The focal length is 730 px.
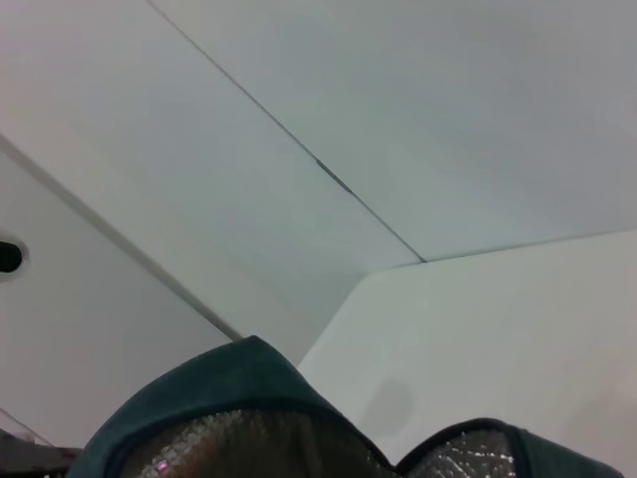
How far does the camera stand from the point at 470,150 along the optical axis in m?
0.536

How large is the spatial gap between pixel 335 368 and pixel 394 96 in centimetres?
29.5

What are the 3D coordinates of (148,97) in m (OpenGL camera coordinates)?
(-0.175, 0.145, -0.754)

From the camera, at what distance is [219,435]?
0.875 ft

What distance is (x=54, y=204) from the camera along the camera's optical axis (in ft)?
4.336

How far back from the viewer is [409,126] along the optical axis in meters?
0.550

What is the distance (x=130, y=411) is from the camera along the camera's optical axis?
27.0 cm

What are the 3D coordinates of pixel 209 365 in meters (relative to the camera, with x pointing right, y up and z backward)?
(-0.044, -0.051, -0.291)

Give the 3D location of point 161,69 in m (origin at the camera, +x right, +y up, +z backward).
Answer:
(-0.146, 0.159, -0.687)

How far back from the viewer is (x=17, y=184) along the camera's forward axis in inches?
51.26

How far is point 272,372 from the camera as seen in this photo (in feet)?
0.955

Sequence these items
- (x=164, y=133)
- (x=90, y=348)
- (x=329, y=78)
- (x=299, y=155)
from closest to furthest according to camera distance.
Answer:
(x=329, y=78)
(x=299, y=155)
(x=164, y=133)
(x=90, y=348)

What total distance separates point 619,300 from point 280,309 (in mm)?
684

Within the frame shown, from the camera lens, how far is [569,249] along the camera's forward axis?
1.804 ft

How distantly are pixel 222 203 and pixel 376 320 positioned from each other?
0.869ft

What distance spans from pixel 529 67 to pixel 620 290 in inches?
6.04

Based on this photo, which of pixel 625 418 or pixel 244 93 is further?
pixel 244 93

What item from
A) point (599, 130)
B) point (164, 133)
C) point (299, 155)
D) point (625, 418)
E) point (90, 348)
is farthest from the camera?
point (90, 348)

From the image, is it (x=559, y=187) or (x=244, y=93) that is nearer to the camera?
(x=559, y=187)

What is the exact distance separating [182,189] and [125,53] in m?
0.246

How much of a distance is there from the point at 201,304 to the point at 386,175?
0.802 metres

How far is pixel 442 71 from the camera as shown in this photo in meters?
0.486

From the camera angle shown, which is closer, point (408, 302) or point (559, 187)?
point (559, 187)
